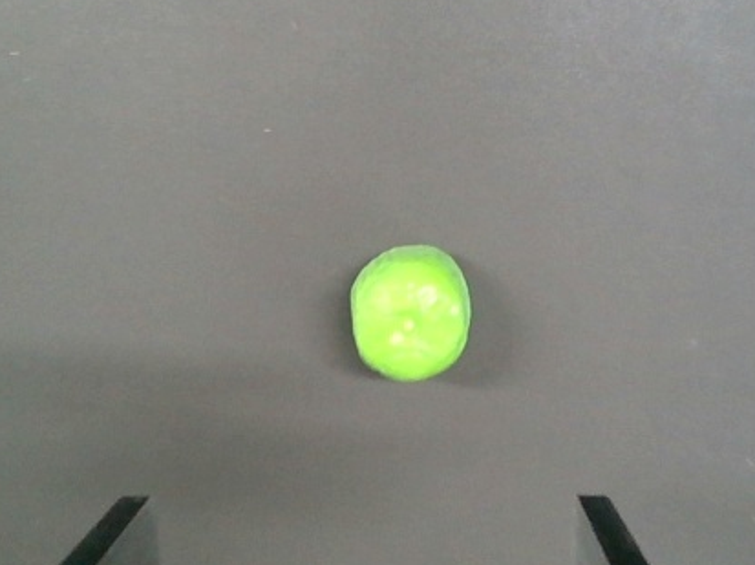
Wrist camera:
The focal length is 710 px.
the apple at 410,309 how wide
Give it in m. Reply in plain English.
Side to side, the width of the apple at 410,309 is about 0.066 metres.
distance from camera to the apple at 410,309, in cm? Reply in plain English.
Seen from the camera, the apple at 410,309 lies at a depth of 37.6 centimetres.
